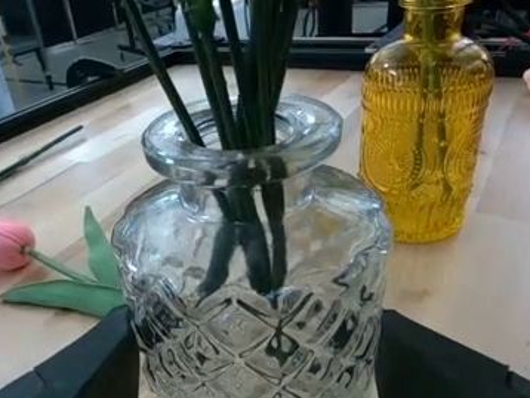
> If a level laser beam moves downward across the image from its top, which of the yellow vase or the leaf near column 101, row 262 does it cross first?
the yellow vase
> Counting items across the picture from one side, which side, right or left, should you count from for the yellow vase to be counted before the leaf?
right
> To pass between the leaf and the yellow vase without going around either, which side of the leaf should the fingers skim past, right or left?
right
